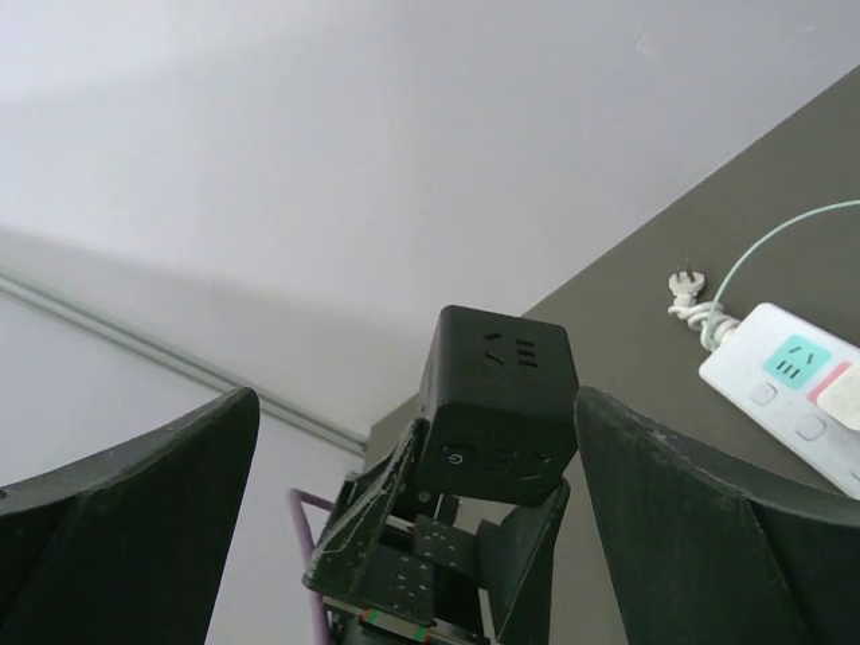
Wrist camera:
**Suppose the white power strip at pixel (793, 390) and a cup placed at the exact middle of the image trade positions. Which way does the cup travel, left or right?
(a) left
(b) right**
b

**If this were one lens of a stereo pair, which would show the smaller disparity between left and right images: the cube at pixel (497, 403) or the white power strip at pixel (793, 390)?
(a) the white power strip
(b) the cube**
a

**If the gripper shifted slightly left, as seen from its camera, would its distance to the white power strip at pixel (793, 390) become larger or smaller?
(a) larger
(b) smaller**
a

**If a portrait-mode effect kept the foreground crisp and blurred the background, which of the cube at pixel (497, 403) or the white power strip at pixel (793, 390) would end up blurrier?
(a) the cube
(b) the white power strip**
b

